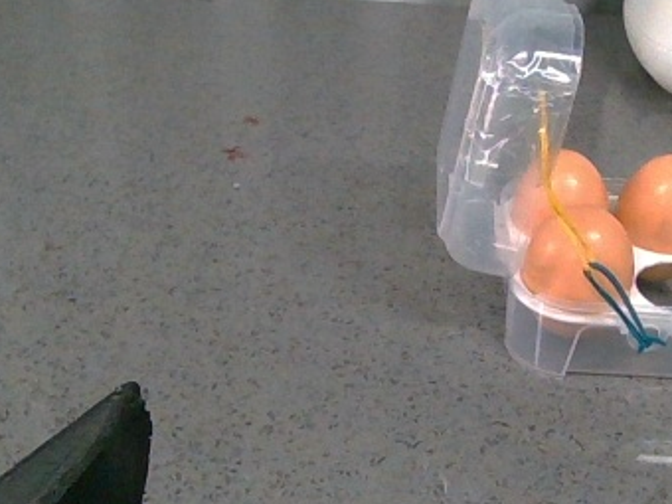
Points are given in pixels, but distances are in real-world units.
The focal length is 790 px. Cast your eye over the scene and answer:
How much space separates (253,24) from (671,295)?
48.8 cm

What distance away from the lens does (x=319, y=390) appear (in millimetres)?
300

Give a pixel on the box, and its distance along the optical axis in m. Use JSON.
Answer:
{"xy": [580, 346], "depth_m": 0.295}

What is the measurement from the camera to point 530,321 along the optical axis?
0.974 ft

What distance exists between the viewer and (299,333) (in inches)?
12.94

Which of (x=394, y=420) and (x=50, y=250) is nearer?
(x=394, y=420)

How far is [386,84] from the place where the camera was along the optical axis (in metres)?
0.577

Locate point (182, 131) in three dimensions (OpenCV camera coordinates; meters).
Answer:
(-0.094, -0.075, 0.498)

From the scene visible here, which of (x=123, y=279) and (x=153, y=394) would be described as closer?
(x=153, y=394)

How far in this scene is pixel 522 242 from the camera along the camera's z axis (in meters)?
0.303

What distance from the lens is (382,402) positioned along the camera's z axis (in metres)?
0.294

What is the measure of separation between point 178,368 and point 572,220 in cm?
16.1

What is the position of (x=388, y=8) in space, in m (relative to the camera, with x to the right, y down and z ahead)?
(0.051, -0.233, 0.752)

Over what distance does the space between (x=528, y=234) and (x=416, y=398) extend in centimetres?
7.7

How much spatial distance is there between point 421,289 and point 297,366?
75 mm

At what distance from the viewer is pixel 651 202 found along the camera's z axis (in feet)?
1.050

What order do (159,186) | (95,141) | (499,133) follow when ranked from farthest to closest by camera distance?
(95,141) → (159,186) → (499,133)

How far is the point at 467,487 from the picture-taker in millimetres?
260
